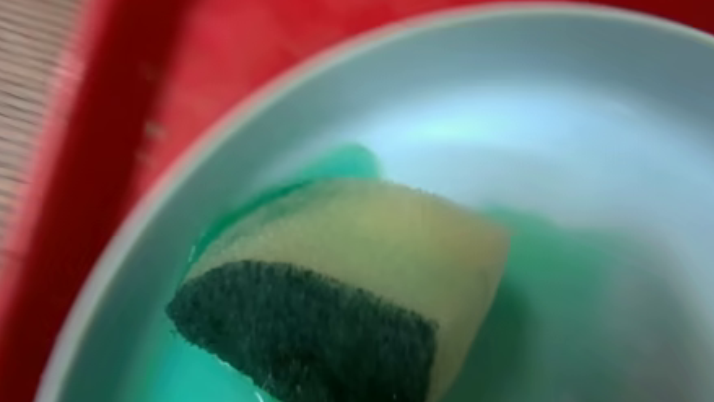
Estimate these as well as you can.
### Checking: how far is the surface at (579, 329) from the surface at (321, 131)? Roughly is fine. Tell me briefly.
3 inches

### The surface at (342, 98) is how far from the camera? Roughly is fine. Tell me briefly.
Roughly 4 inches.

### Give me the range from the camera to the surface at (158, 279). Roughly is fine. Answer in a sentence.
That's 4 inches.

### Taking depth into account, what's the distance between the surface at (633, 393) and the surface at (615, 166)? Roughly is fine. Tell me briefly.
2 inches

